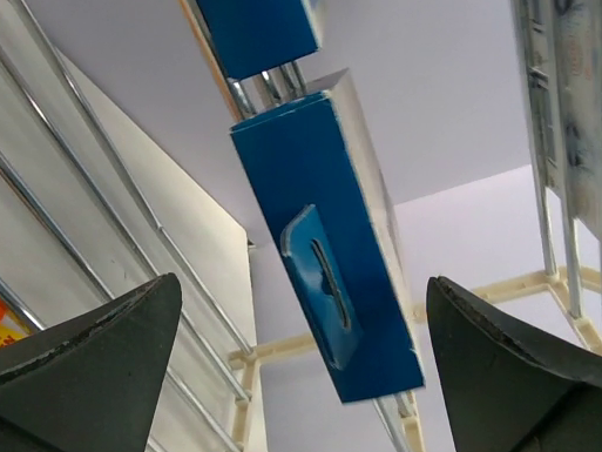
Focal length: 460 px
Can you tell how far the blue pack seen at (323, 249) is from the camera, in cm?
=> About 14.7 cm.
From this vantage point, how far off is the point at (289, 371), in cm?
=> About 63.4 cm.
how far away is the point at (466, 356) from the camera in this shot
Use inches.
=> About 4.2 in.
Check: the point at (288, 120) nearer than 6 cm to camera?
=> No.
